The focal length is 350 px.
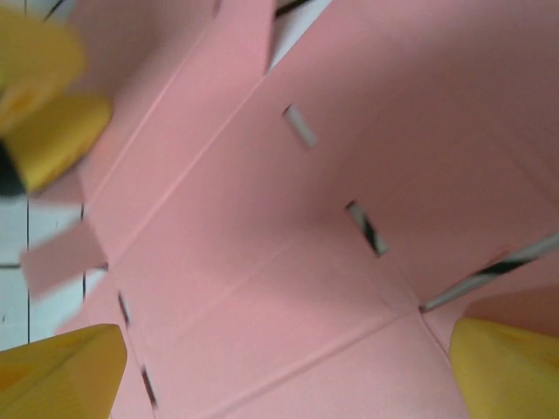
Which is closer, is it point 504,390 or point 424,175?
point 504,390

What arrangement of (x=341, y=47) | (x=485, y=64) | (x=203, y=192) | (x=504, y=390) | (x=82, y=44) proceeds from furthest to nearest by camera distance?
(x=82, y=44), (x=203, y=192), (x=341, y=47), (x=485, y=64), (x=504, y=390)

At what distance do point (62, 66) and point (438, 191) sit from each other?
0.13 meters

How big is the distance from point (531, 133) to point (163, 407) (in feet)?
0.63

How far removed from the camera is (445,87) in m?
0.10

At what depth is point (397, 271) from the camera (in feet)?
0.34

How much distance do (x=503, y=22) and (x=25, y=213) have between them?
345mm

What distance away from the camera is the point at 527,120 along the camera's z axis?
0.287 ft

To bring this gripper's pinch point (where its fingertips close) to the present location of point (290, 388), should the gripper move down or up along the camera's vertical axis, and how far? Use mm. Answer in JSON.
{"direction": "down", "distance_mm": 31}

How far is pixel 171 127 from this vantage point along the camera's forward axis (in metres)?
0.17

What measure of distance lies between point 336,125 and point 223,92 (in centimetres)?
6.1

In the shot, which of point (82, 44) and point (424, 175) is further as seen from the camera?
point (82, 44)

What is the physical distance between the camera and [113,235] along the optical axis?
0.672 ft

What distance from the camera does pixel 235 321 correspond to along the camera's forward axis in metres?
0.14

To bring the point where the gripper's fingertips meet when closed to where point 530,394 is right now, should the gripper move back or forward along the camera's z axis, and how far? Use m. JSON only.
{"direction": "back", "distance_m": 0.028}

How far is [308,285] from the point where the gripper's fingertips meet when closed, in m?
0.03

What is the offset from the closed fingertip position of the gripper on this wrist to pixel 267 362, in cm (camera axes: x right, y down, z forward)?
(-0.7, 2.4, 4.1)

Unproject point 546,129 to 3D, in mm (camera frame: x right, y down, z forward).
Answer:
(67, -21, 85)

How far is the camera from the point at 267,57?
0.14 meters

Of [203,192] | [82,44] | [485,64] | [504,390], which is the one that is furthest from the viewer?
[82,44]

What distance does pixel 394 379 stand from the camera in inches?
4.11

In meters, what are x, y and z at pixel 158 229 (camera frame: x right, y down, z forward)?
(-0.062, 0.008, 0.176)

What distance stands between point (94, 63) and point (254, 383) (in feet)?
0.72

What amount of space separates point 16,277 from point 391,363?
33.3 centimetres

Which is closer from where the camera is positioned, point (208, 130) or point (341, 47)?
point (341, 47)

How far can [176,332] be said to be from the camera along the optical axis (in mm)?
167

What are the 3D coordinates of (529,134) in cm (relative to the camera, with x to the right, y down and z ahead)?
(6.4, -2.0, 8.7)
